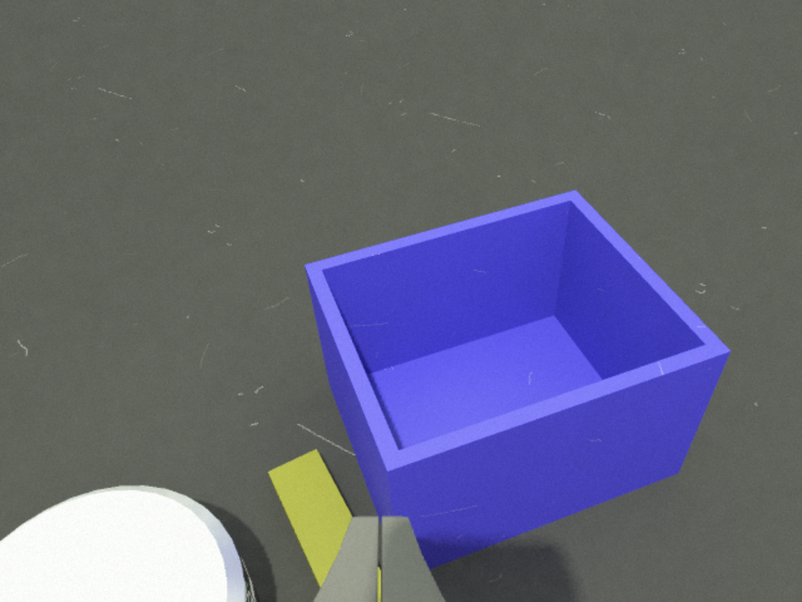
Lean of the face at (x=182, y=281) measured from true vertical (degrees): 90
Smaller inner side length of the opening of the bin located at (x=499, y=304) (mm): 76
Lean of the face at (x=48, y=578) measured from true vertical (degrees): 90
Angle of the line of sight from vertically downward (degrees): 45
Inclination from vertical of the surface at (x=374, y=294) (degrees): 0
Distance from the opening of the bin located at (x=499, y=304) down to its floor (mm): 60
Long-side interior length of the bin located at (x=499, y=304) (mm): 94
